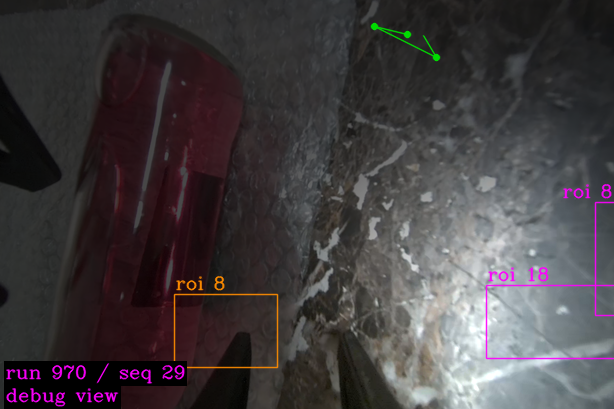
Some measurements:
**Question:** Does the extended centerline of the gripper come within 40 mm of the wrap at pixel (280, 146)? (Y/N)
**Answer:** N

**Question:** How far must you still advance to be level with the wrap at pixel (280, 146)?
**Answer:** 52 mm

